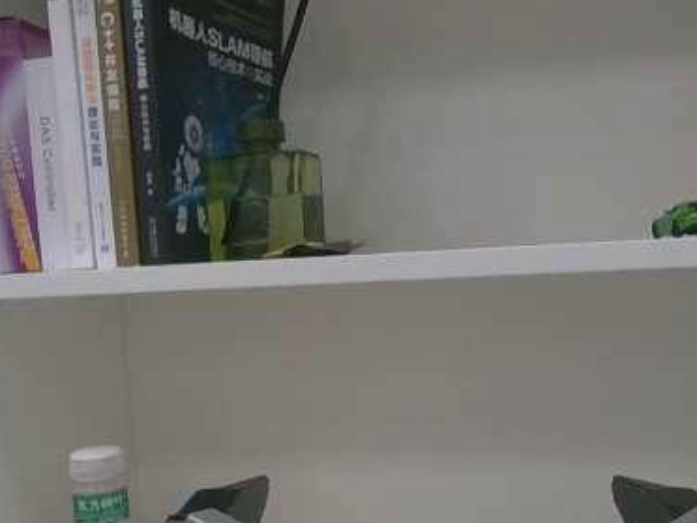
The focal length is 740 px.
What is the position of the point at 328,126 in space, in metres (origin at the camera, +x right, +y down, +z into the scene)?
(-0.019, -0.131, 0.743)

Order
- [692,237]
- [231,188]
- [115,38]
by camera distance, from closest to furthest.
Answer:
[692,237], [115,38], [231,188]

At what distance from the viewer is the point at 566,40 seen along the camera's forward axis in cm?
68.0

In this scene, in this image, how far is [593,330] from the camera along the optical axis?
0.680 metres

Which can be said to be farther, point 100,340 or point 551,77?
point 100,340

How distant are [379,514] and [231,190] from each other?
35.6 centimetres

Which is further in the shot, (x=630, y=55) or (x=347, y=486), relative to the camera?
(x=347, y=486)

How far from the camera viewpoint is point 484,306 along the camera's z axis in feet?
2.315

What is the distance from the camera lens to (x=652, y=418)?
667mm

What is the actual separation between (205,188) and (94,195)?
0.087 m

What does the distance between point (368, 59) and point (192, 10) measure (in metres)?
0.179

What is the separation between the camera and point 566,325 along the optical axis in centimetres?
68.6

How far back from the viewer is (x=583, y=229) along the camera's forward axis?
2.229ft

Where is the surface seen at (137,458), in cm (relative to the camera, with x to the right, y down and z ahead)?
(-22.8, 21.4, 80.3)

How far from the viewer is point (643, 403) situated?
0.669 m

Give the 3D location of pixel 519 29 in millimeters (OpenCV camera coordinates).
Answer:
(159, -214, 691)

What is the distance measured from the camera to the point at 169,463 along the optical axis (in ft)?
2.609

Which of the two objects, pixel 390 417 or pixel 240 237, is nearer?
pixel 240 237

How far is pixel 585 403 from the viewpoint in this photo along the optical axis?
68.2cm

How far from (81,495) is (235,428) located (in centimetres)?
22.2

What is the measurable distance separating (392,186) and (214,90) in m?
0.187

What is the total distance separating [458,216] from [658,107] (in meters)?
0.205

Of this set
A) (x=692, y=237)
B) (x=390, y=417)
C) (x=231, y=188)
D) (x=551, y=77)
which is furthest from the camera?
(x=390, y=417)
